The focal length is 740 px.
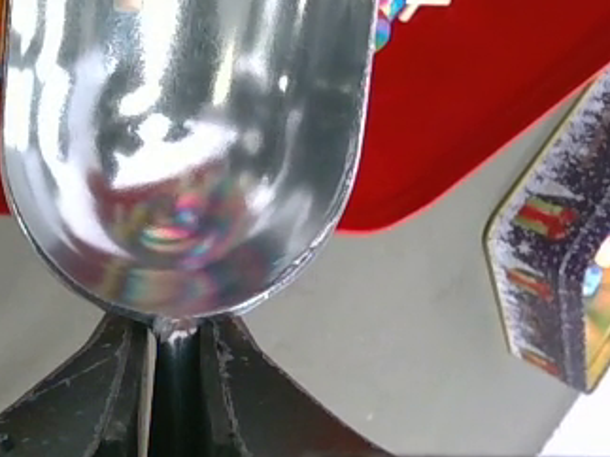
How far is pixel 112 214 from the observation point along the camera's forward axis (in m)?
0.113

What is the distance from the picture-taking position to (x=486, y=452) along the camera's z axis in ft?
1.982

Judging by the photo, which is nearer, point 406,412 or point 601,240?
point 601,240

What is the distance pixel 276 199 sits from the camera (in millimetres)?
122

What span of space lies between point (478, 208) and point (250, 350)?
32.1 cm

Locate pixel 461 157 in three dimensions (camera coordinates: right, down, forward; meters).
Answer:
(0.045, -0.021, 0.224)

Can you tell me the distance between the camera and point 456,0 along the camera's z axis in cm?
23.1

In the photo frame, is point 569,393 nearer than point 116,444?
No

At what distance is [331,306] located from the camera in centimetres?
33.7

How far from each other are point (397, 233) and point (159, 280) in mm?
252

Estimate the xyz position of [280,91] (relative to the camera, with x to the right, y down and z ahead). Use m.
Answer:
(-0.004, -0.023, 0.122)

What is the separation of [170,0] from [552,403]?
653mm

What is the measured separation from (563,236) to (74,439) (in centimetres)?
36.8

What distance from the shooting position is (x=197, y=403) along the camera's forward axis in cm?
9.0

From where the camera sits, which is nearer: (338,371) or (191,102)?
(191,102)

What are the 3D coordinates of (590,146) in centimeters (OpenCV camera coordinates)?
(15.5, -4.6, 43.3)

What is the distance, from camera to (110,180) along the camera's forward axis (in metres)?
0.113

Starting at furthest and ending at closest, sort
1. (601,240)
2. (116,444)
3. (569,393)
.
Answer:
(569,393), (601,240), (116,444)

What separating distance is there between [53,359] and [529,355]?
1.261 feet

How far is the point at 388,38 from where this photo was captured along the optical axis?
0.759 feet

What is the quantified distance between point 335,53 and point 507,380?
49.0 cm

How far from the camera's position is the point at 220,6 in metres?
0.116

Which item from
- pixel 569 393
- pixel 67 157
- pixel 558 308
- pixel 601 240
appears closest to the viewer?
pixel 67 157
